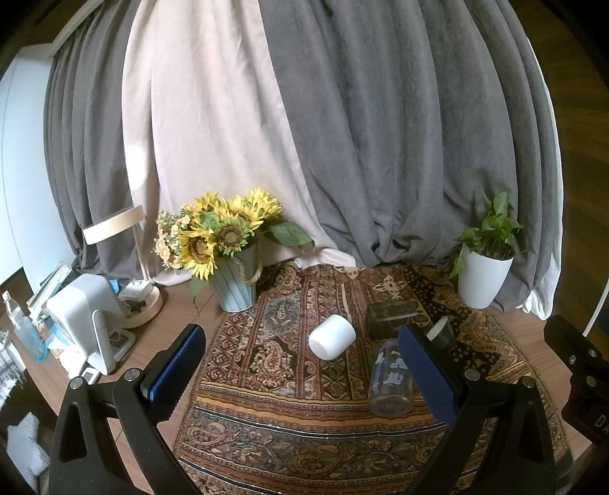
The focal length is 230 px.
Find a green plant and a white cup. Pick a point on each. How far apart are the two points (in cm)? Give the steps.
Green plant: pixel (493, 239), depth ≈ 40.9 cm
White cup: pixel (328, 341), depth ≈ 37.9 cm
Offset across the image ≈ 44.2 cm
Depth offset = 40.9 - 37.9 = 3.0 cm
Total distance = √(offset across the image² + depth offset²) = √(44.2² + 3.0²) = 44.3 cm
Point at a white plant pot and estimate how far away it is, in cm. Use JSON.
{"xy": [483, 275], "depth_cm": 40.6}
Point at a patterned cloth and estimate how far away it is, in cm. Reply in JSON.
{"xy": [276, 418], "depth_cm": 29.6}
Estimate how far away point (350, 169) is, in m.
0.468
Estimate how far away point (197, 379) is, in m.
0.361
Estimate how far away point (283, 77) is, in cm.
43.9
